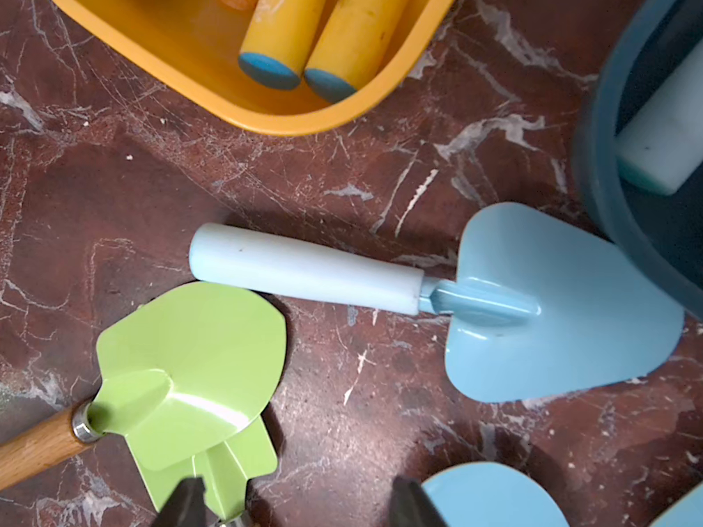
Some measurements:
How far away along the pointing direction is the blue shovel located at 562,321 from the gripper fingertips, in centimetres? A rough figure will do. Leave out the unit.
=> 8
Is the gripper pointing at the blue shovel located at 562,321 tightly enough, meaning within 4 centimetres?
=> No.
